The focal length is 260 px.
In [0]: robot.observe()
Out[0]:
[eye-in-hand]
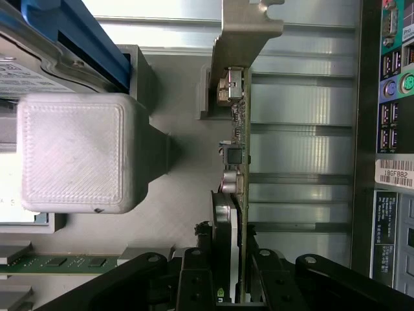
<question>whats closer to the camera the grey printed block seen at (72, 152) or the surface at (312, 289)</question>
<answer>The grey printed block seen at (72, 152)</answer>
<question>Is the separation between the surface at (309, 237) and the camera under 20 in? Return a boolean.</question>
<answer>True</answer>
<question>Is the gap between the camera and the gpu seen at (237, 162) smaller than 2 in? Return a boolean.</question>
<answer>False</answer>
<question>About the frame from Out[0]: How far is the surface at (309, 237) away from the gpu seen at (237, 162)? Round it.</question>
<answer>About 5 in</answer>
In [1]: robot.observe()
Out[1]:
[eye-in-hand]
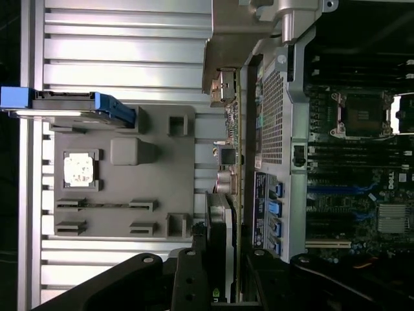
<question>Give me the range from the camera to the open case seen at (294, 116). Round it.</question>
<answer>About 9 in</answer>
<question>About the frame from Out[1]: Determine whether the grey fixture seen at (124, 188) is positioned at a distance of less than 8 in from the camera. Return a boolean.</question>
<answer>False</answer>
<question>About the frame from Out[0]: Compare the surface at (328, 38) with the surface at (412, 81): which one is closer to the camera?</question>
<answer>The surface at (412, 81)</answer>
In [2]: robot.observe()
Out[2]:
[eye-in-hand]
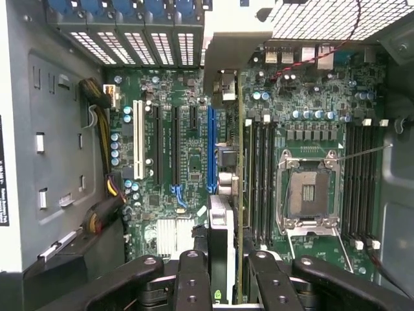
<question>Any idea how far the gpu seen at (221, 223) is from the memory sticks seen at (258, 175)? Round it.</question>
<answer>About 7 in</answer>
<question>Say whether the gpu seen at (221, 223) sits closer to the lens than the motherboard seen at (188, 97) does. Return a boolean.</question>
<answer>True</answer>
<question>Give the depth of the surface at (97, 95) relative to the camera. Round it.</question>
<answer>About 9 in</answer>
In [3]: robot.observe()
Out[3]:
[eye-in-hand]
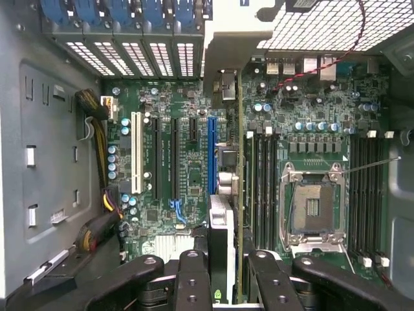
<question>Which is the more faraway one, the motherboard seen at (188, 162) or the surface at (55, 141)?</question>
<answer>The motherboard seen at (188, 162)</answer>
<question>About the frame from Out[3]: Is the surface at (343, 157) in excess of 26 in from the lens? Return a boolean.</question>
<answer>False</answer>
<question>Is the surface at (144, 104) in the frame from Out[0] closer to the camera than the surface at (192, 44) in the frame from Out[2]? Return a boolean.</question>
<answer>True</answer>
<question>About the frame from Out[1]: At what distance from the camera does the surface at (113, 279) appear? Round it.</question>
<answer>About 3 in</answer>
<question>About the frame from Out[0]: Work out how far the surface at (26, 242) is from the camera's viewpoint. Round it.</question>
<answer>About 8 in</answer>
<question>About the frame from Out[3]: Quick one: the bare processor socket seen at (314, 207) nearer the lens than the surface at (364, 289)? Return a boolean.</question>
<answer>False</answer>
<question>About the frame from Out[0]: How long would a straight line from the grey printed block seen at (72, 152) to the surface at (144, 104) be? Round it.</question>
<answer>About 5 in</answer>
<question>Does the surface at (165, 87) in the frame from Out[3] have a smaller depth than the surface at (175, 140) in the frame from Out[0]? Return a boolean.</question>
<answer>False</answer>
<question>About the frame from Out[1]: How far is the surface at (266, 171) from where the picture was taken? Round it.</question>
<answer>About 13 in</answer>
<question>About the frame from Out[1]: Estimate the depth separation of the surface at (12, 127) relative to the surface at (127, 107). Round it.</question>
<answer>About 36 in</answer>
